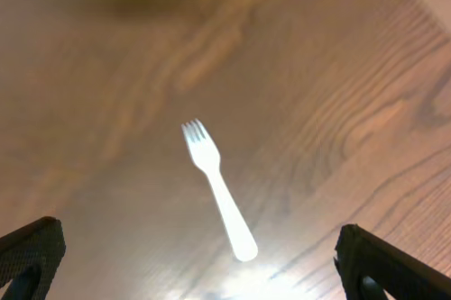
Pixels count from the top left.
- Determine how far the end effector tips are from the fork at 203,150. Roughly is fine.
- 0.22m.
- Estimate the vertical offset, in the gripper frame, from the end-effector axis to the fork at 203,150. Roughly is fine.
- Down by 0.07m.
